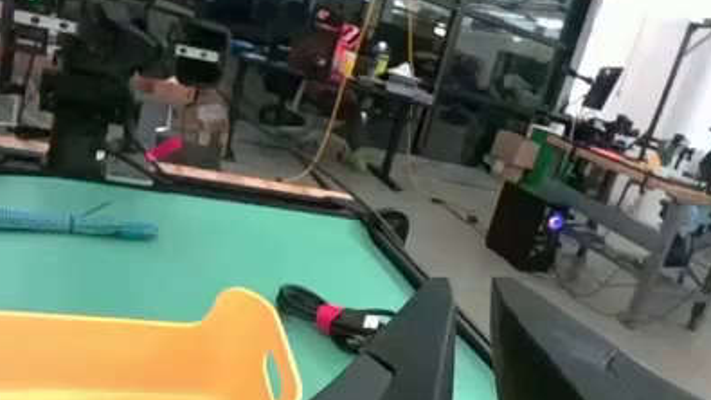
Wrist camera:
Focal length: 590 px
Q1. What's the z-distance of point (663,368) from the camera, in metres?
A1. About 2.588 m

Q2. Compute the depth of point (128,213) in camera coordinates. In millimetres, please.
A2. About 664 mm

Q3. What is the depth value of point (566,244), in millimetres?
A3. About 3668 mm

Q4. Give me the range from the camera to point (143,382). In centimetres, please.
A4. About 38.5 cm

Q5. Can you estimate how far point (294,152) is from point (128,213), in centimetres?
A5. About 374.7 cm

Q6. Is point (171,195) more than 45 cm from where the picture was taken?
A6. Yep

